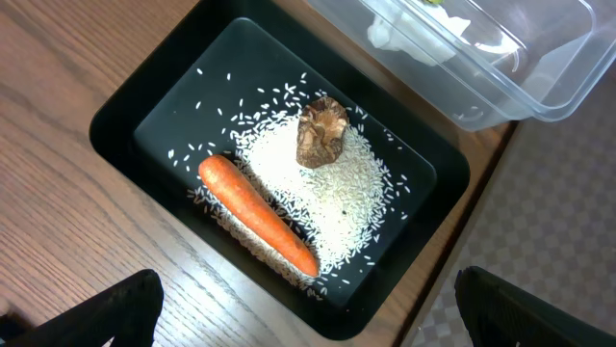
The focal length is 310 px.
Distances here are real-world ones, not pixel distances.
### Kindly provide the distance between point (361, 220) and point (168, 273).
I get 17.8 cm.

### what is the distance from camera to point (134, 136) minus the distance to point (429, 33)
Point (134, 136) is 6.3 cm farther back.

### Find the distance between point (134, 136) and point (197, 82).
That's roughly 7.5 cm.

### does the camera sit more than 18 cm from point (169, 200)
Yes

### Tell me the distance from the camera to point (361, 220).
Estimated at 28.5 cm.

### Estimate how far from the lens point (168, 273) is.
The depth is 27.5 cm.

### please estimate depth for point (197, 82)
It's about 28.9 cm away.

